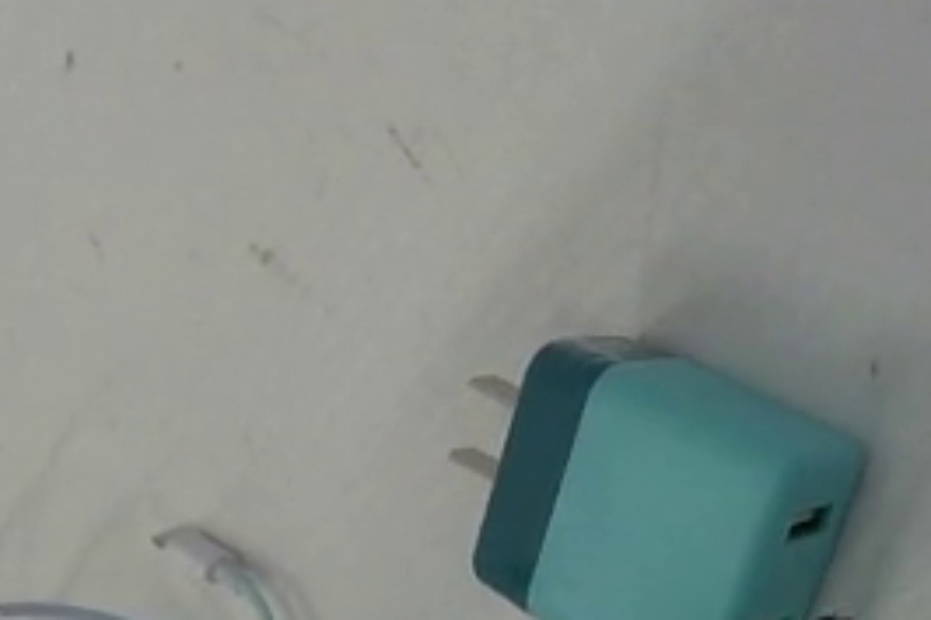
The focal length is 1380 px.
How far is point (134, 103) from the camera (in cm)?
30.3
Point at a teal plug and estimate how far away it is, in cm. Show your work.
Position in the image: (670, 502)
Endpoints: (504, 441), (817, 591)
Size in pixels = sqrt((817 - 504)^2 + (591 - 441)^2) = 347 px
Real size ≈ 5.0 cm
Depth = focal length * real size / size in pixels = 1380 * 5.0 / 347 = 19.9 cm
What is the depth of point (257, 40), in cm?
27.4
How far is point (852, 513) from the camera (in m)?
0.199
